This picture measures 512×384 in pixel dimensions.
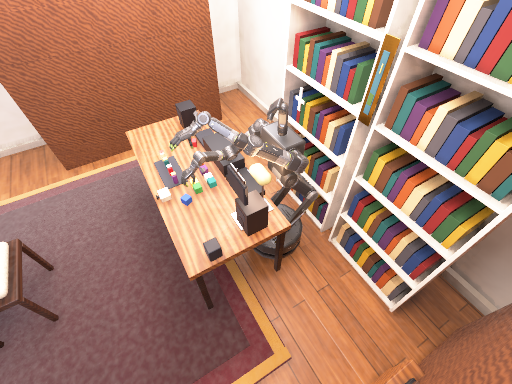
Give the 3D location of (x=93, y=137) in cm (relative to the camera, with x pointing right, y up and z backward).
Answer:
(-196.6, 65.9, -323.8)

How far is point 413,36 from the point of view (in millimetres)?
1257

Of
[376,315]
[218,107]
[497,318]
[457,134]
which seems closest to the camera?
[457,134]

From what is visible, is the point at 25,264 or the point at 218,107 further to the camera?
the point at 218,107

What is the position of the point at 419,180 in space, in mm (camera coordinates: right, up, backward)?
(985, 69, -1612)

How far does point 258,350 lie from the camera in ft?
6.666

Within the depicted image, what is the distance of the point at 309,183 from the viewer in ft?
7.531

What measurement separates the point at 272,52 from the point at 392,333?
133.87 inches

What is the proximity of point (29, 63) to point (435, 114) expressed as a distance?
130.67 inches

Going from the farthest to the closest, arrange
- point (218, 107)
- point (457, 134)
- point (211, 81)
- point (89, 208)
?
point (218, 107) > point (211, 81) > point (89, 208) > point (457, 134)

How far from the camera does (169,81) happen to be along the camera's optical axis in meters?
3.262

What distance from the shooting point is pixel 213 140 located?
2291 millimetres

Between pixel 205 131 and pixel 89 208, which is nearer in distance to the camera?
pixel 205 131

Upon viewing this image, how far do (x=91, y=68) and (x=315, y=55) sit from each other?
231.7 centimetres

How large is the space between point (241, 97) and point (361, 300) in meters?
3.507

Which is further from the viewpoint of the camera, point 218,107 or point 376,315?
point 218,107

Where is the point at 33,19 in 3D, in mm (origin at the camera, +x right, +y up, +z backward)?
(-1926, 1493, -2316)

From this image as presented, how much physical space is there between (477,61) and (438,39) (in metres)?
0.195

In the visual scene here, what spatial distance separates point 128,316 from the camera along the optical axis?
7.178 feet

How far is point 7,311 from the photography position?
221.9 cm

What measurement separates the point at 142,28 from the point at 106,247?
2253mm

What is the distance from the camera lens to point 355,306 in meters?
2.255

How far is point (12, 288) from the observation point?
1.847 m
